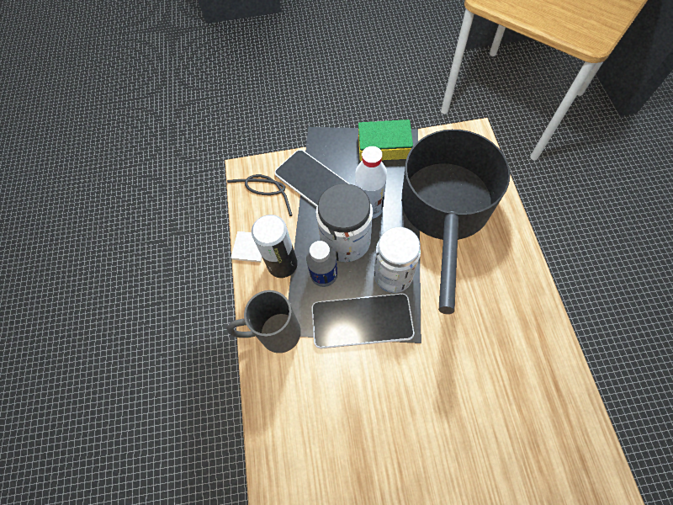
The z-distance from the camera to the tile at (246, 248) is 765 millimeters.
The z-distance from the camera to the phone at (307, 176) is 822 millimeters.
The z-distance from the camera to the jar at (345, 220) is 649 millimeters.
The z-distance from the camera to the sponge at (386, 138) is 812 millimeters.
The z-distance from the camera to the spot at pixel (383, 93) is 1742 millimeters.
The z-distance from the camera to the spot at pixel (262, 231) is 633 millimeters.
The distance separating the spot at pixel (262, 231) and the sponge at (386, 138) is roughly 326 millimeters.
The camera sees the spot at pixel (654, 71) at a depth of 1447 millimeters.
